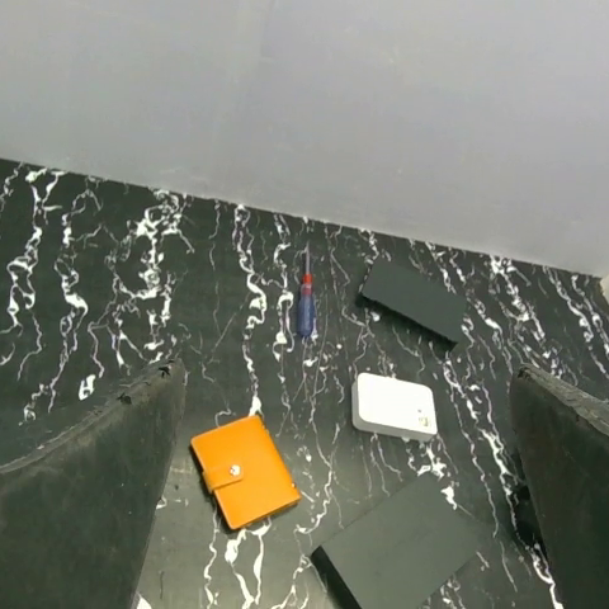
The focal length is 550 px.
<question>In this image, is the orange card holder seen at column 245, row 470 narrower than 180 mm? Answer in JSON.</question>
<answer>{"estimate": true}</answer>
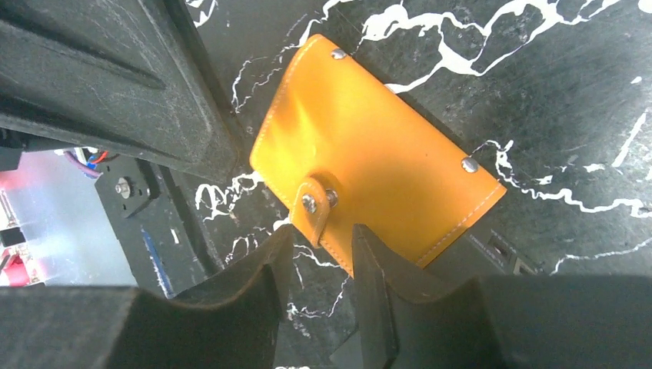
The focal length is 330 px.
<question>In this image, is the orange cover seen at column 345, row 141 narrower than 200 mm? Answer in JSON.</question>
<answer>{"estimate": true}</answer>
